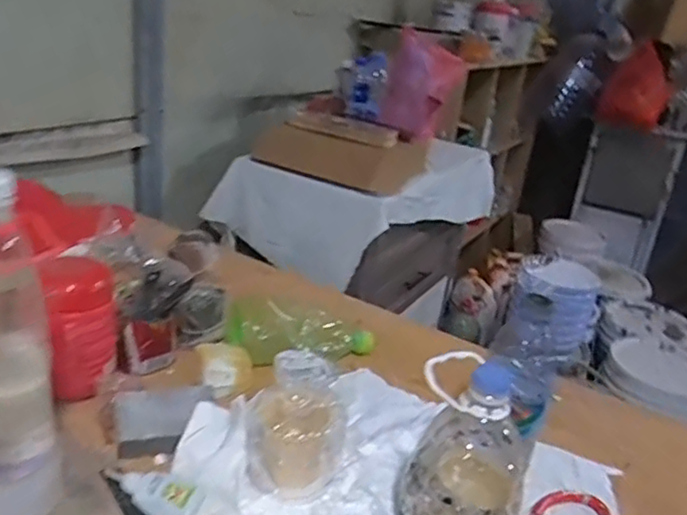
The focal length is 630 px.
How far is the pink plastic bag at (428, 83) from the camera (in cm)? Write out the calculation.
Edges: (436, 42), (393, 127)
Physical span ≈ 25.4 cm
Span in the image = √((436 - 393)² + (127 - 42)²) = 95 px
Distance from the camera = focal length × physical span / span in the image = 630 × 25.4 / 95 = 168.4 cm
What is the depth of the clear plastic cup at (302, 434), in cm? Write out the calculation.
Edges: (296, 384), (295, 498)
Physical span ≈ 11.1 cm
Span in the image = √((296 - 295)² + (498 - 384)²) = 114 px
Distance from the camera = focal length × physical span / span in the image = 630 × 11.1 / 114 = 61.3 cm
